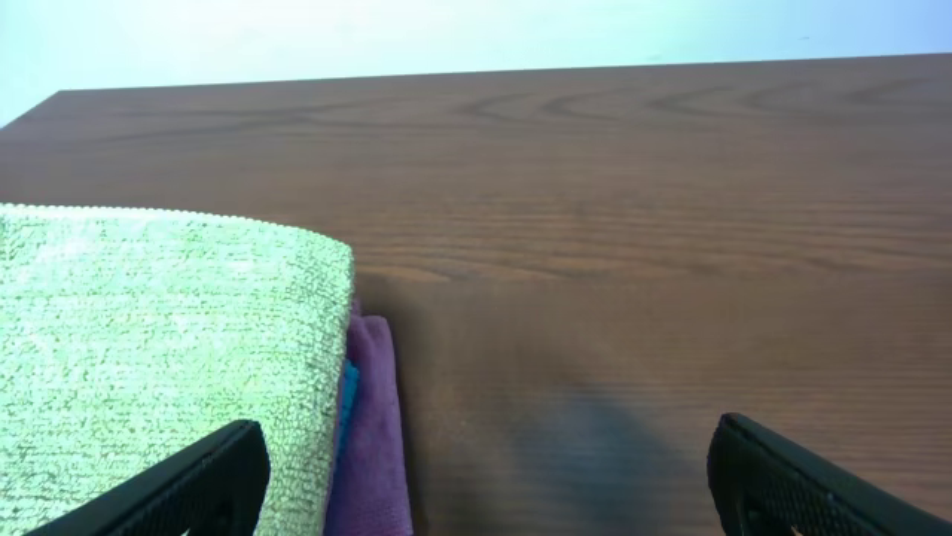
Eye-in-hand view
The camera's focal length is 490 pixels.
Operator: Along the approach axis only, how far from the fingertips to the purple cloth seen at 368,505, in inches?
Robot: 2.5 in.
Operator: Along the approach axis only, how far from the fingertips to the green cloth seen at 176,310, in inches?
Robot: 2.7 in.
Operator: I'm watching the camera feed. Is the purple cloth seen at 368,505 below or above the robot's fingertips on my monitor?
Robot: Below.
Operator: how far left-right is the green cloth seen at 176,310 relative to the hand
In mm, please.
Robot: 102 mm left.
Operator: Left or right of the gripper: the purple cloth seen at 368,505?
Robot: Left.
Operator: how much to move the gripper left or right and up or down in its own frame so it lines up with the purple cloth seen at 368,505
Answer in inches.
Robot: 1.8 in left, then 4.0 in down.
